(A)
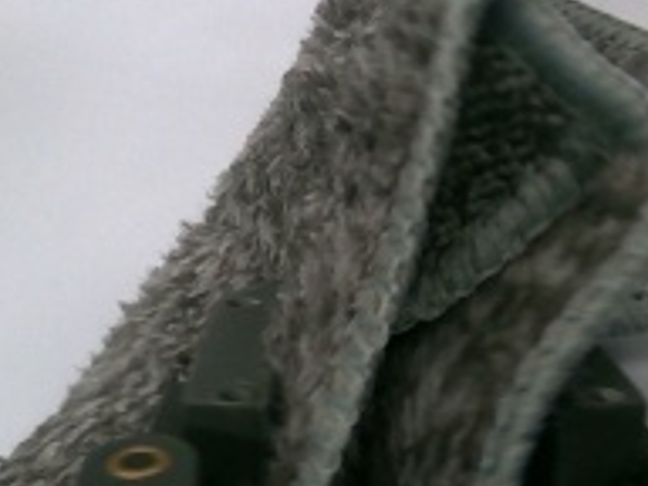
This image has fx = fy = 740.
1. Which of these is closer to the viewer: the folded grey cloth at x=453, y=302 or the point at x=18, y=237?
The folded grey cloth at x=453, y=302.
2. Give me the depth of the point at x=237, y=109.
6.1 inches.
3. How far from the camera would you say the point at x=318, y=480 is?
2.7 inches.
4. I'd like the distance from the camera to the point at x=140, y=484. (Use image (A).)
2.6 inches.
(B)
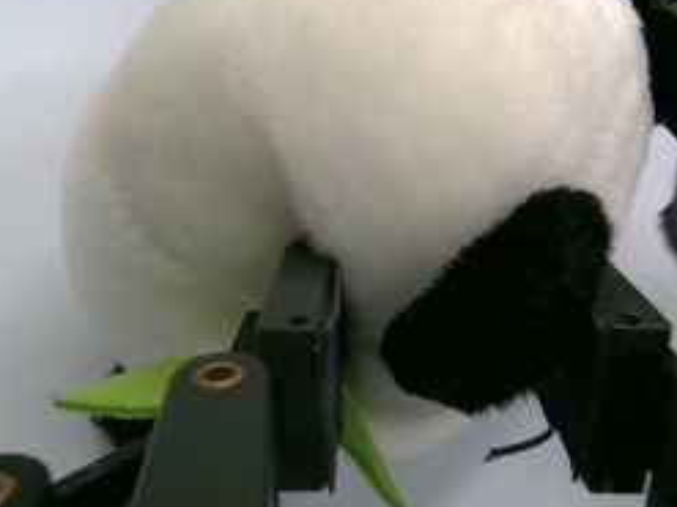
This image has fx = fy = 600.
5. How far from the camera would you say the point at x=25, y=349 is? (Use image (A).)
5.4 inches.
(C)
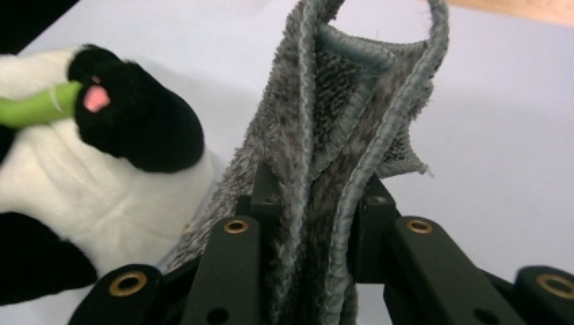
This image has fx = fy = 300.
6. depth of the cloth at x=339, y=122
3.5 inches.
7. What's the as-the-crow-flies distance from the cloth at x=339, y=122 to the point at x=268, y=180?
1.1 inches.
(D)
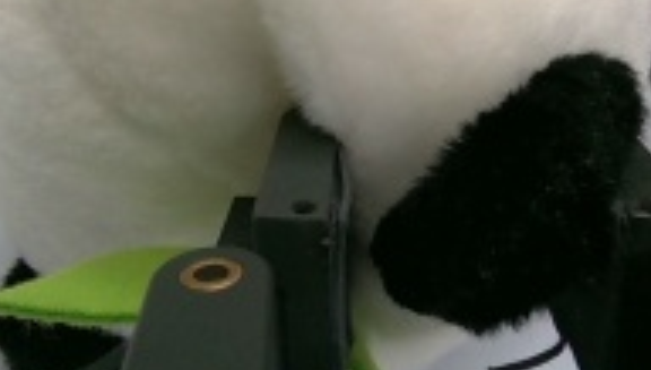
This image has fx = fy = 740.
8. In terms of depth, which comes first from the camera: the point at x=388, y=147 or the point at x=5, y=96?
The point at x=388, y=147.
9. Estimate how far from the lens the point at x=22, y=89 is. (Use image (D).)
4.4 inches.
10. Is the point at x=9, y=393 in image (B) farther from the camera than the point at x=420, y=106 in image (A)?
Yes.
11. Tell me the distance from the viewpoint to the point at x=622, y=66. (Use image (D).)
3.8 inches.
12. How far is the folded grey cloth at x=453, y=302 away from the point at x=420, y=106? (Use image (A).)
0.9 inches.
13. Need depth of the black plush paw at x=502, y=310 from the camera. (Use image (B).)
3.1 inches.
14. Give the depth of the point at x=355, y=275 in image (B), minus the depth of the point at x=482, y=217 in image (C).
-3.6 inches.
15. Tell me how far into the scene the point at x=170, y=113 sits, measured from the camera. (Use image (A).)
6.3 inches.
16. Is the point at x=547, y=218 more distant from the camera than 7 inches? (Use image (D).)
No.
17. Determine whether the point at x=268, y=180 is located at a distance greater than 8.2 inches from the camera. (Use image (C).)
No.
